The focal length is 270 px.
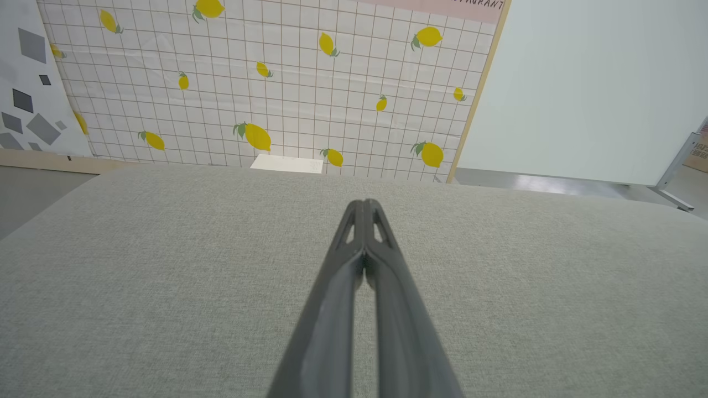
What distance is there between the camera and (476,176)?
1.125m

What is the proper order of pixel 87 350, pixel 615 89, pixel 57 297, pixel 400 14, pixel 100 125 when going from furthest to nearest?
pixel 615 89 → pixel 100 125 → pixel 400 14 → pixel 57 297 → pixel 87 350

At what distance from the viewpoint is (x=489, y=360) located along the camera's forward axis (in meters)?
0.195

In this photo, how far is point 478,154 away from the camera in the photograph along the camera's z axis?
106.9 centimetres

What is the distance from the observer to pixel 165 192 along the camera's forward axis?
33.5cm

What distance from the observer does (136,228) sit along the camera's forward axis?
277 mm

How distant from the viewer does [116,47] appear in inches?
27.76

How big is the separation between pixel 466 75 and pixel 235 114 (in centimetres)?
67.8

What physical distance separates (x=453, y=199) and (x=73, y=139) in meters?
1.138

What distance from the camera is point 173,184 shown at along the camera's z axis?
35.3 centimetres

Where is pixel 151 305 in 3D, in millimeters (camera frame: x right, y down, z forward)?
(-155, 91, 207)

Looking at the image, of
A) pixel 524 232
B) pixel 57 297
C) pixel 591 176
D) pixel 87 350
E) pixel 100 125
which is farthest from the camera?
pixel 591 176

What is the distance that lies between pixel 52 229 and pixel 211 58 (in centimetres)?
61.1

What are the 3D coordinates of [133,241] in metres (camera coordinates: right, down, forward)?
(-0.213, 0.051, 0.260)

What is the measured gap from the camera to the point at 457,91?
78.6cm

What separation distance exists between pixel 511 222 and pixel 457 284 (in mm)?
151

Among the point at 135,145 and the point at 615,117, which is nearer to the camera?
the point at 135,145

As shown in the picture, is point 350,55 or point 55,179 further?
point 55,179

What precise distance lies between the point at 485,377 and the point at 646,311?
0.207 m

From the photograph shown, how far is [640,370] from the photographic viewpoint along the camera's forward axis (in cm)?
19.4

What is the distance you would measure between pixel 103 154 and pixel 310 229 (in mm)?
973

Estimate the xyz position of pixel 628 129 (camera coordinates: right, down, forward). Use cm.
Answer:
(109.6, -23.7, 102.8)

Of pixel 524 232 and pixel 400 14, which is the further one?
pixel 400 14
